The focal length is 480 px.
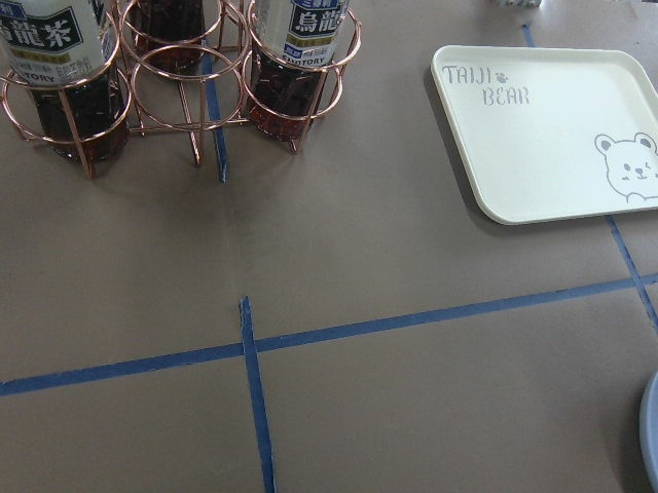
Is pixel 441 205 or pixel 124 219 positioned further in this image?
pixel 441 205

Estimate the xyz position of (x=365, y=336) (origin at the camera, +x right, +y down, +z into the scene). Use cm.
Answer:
(3.0, 7.2, 39.7)

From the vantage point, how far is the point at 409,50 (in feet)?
1.761

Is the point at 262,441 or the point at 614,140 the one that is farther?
the point at 614,140

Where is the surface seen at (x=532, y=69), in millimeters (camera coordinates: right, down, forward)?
(242, -215, 570)

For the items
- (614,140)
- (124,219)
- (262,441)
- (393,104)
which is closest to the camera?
(262,441)

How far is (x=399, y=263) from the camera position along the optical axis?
1.414 feet

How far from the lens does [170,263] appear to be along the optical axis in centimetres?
38.0

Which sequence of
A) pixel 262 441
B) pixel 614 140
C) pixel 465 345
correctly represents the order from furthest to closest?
1. pixel 614 140
2. pixel 465 345
3. pixel 262 441

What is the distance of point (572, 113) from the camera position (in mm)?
558

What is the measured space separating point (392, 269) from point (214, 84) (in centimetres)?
24.2

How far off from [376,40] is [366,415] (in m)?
0.395

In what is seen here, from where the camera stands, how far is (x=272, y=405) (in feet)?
1.176

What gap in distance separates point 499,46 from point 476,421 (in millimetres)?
437

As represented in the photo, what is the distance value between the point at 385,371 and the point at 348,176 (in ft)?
0.599

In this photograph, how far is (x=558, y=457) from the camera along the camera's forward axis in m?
0.397

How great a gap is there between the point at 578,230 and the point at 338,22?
329 millimetres

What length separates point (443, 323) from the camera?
41.9cm

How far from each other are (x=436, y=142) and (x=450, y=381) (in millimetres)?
242

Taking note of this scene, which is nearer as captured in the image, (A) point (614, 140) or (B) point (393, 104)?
(B) point (393, 104)

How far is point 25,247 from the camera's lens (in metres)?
0.358

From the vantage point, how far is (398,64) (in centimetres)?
52.5

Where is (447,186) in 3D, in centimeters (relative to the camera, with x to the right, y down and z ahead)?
(11.8, -6.3, 47.7)
